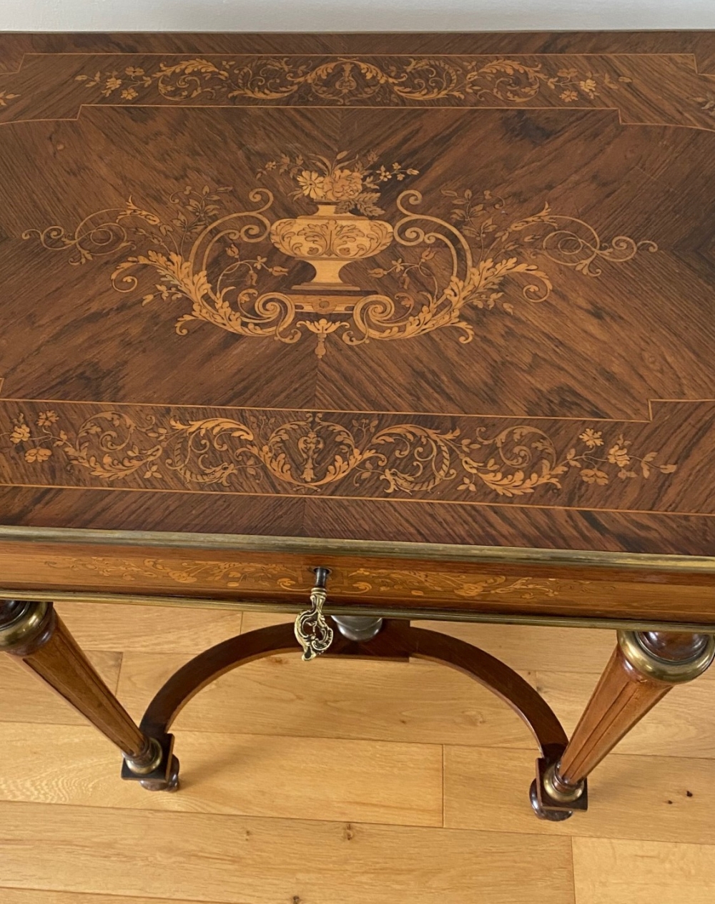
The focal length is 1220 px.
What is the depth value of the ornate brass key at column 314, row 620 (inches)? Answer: Around 36.5 in.
